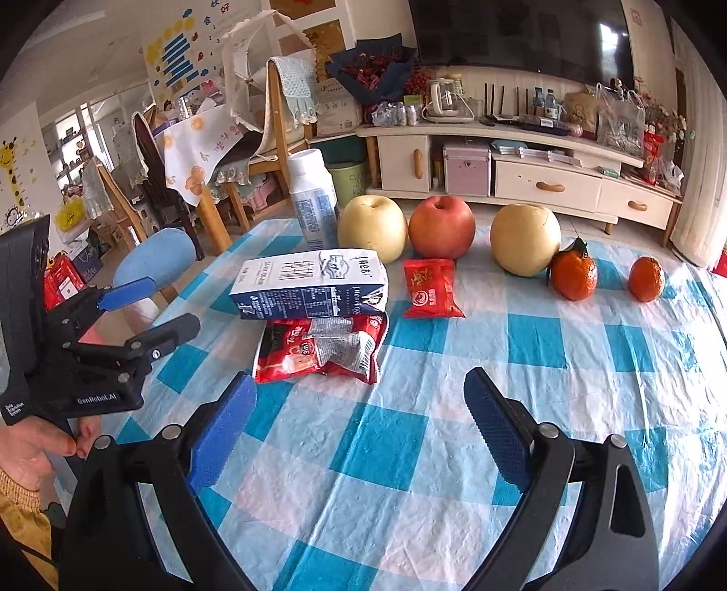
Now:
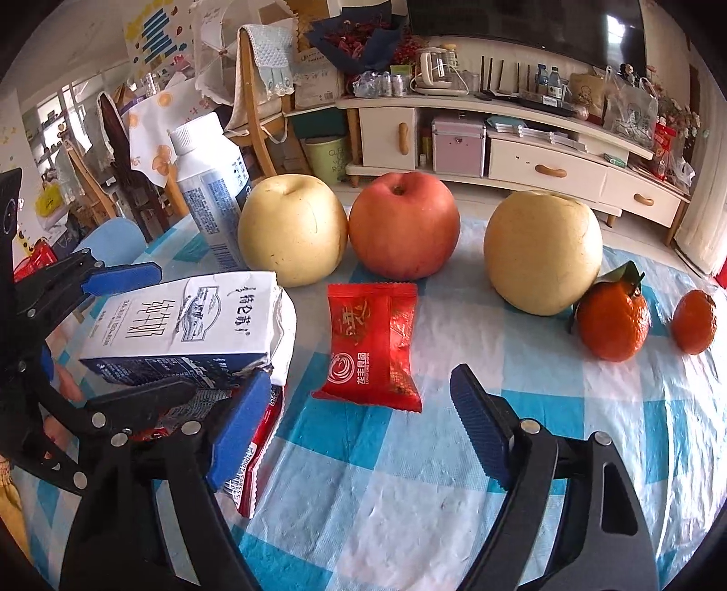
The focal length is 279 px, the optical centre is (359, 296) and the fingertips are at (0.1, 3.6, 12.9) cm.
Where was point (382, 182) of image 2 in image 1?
[429, 201]
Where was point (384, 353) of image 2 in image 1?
[442, 290]
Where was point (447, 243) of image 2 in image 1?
[469, 237]
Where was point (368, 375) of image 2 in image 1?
[435, 300]
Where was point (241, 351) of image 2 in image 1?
[370, 283]
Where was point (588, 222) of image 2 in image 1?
[547, 216]
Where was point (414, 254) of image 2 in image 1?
[450, 244]
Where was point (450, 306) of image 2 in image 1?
[473, 274]
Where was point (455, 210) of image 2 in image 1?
[473, 219]
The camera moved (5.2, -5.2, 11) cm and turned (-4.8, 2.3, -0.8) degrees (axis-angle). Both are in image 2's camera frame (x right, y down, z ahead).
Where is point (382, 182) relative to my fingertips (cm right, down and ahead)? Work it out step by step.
In image 1: (429, 201)
Lens distortion: too large to triangulate
Depth by eye ≈ 16.9 cm
Right of the camera ≈ 1.5 cm
Down from the camera ≈ -7.4 cm
Offset = (right, down, depth) - fingertips = (1.5, -7.4, 16.9) - (0.1, 3.6, 12.9) = (1.4, -11.0, 4.0) cm
Would closing now pinch that exact spot? no
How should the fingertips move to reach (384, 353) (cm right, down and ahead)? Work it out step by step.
In image 1: (442, 290)
Lens distortion: small
With the camera's turn undone = (442, 290) rotated by (4.8, -2.3, 0.8) degrees = (431, 268)
Parallax in y = 268 - 353 = -85 px
Pixels from centre = 268 - 296 = -28 px
Depth = (focal length · move down - pixels from centre · move ahead) / parallax = (279 · (-5.2) - (-28) · 11) / (-85) = (-1450.8 - (-308)) / (-85) = -1142.8 / (-85) = 13.4 cm
Right of the camera = (x - centre x) · depth / focal length = (384 - 359) · 13.4 / 279 = 1.2 cm
Down from the camera = (y - centre y) · depth / focal length = (353 - 296) · 13.4 / 279 = 2.7 cm
Offset = (right, down, depth) - fingertips = (1.2, 2.7, 13.4) - (0.1, 3.6, 12.9) = (1.1, -0.9, 0.5) cm
Would closing now pinch that exact spot? maybe
